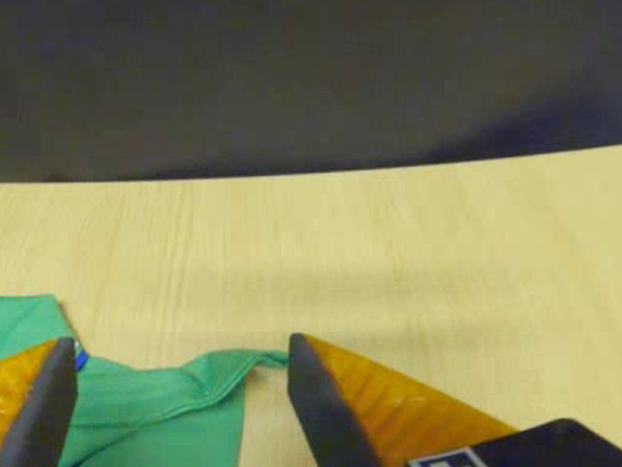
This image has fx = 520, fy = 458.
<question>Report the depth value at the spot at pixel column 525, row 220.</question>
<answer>11.7 inches</answer>
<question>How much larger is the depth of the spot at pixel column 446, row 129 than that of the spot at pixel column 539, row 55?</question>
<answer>1.8 inches</answer>
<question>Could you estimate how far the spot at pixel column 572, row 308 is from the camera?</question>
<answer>9.9 inches</answer>
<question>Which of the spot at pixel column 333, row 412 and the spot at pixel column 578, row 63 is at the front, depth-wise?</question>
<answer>the spot at pixel column 333, row 412</answer>
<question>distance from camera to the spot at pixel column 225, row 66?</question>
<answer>9.9 inches</answer>
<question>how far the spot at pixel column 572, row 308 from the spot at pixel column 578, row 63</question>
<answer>6.7 inches</answer>
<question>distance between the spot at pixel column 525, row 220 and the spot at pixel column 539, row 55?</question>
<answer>4.4 inches</answer>
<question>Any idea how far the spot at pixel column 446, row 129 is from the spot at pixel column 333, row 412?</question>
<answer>9.8 inches</answer>
